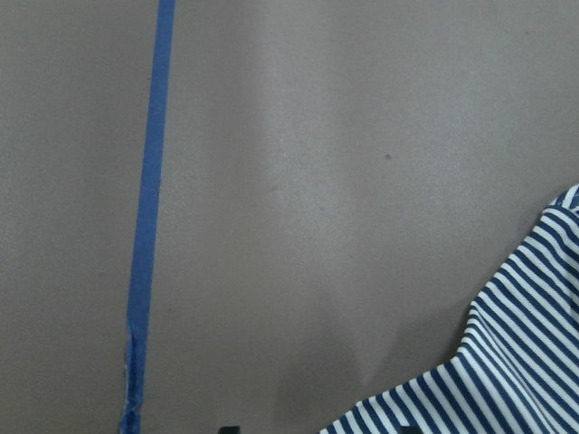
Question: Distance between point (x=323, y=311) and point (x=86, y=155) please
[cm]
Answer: 14.4 centimetres

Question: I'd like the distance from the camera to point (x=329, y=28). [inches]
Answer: Around 9.8 inches.

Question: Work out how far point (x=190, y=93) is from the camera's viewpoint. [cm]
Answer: Approximately 23.1 centimetres.

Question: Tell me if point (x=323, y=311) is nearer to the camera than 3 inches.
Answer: no

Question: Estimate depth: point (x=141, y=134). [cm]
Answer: I'd estimate 22.2 centimetres.

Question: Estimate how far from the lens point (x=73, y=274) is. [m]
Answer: It's roughly 0.194 metres from the lens.

